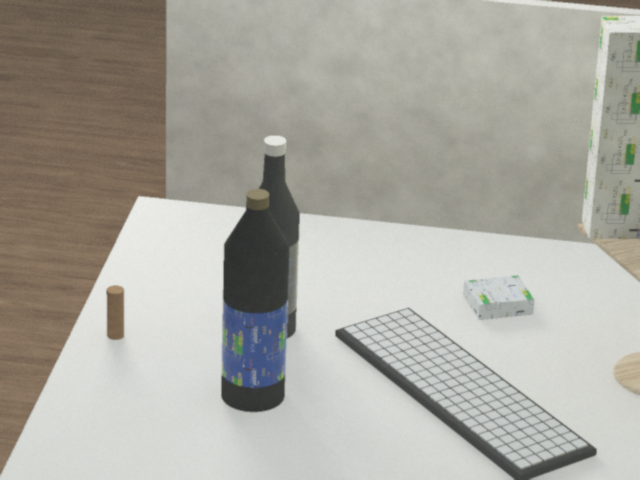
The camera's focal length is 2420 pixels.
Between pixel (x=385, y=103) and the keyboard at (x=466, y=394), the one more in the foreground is the keyboard at (x=466, y=394).
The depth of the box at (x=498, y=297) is three hundred fifty-four centimetres.
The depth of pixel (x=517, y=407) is three hundred twenty-nine centimetres.
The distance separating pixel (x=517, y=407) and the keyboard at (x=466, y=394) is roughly seven centimetres.
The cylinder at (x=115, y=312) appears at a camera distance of three hundred forty-three centimetres.
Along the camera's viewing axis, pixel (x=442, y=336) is three hundred forty-five centimetres out.
